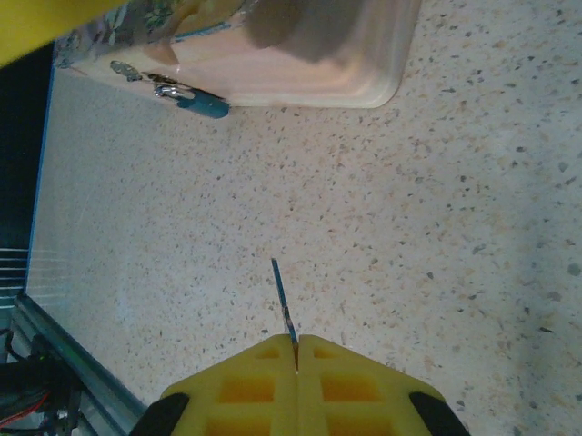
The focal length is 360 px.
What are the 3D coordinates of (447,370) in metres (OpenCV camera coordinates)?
(0.060, 0.057, 0.135)

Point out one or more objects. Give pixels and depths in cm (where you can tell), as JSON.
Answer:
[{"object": "padlock", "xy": [195, 99], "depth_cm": 21.3}, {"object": "key", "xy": [283, 294]}]

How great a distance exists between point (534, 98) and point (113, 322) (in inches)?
15.02

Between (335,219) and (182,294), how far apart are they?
15.1cm

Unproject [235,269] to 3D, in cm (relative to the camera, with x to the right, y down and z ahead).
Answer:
(-3.6, 3.1, 22.9)

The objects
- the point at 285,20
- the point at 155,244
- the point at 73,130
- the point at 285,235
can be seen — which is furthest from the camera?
the point at 73,130

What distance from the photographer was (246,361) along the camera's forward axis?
0.08 m

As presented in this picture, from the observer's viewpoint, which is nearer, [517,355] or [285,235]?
[517,355]

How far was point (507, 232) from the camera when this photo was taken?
126mm

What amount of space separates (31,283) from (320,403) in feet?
2.38

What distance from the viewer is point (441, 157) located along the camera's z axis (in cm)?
14.5

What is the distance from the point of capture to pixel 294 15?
112 millimetres

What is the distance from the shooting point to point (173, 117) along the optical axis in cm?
30.8

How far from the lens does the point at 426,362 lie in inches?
5.56

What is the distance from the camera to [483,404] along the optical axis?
0.13m

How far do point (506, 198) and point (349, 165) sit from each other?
7.1 centimetres

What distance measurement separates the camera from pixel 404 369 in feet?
0.48
